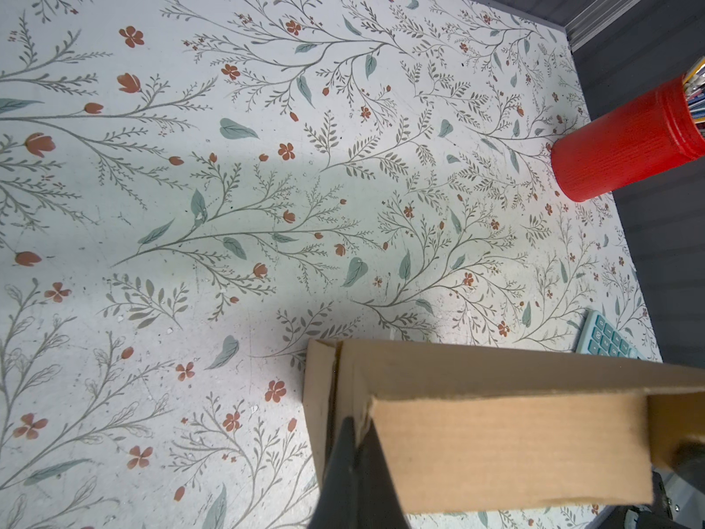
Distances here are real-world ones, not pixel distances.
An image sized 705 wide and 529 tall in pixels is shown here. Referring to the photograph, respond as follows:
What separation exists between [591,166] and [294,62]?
434 mm

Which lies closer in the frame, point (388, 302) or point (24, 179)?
point (24, 179)

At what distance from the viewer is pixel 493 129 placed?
1.398 feet

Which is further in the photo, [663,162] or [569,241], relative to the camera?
[569,241]

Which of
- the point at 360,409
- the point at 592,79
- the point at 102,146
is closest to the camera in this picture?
the point at 360,409

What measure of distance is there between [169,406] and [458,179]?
369mm

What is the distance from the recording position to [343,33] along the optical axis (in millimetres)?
337

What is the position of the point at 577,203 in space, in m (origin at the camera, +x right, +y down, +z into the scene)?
(0.374, -0.094, 0.488)

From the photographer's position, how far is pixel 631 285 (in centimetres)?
51.5

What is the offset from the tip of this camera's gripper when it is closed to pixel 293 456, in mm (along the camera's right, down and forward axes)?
(-48, 93, 145)

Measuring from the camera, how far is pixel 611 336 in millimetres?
438

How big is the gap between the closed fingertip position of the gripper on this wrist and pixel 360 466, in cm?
2.2

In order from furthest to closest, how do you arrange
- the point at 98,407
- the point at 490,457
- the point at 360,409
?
1. the point at 98,407
2. the point at 490,457
3. the point at 360,409

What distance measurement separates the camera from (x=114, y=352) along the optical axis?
0.203 meters

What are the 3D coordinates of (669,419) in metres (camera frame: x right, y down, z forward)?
(0.134, 0.061, 0.123)

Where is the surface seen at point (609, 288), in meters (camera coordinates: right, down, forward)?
(0.423, 0.036, 0.483)

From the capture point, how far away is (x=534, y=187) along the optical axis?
0.443 m

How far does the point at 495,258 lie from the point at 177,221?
35.5 cm

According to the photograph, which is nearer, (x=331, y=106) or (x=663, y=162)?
(x=331, y=106)

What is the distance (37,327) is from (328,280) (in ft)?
0.656

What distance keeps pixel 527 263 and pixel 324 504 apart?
1.393ft

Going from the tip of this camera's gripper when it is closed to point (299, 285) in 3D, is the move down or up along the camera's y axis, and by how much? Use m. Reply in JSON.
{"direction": "up", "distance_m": 0.034}

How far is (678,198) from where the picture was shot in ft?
1.728

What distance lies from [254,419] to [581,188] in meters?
0.536

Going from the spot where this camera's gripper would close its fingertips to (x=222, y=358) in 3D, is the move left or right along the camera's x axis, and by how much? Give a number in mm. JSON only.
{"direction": "left", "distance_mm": 100}

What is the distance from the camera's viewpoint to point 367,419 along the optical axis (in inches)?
3.20

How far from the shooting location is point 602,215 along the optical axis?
0.514m
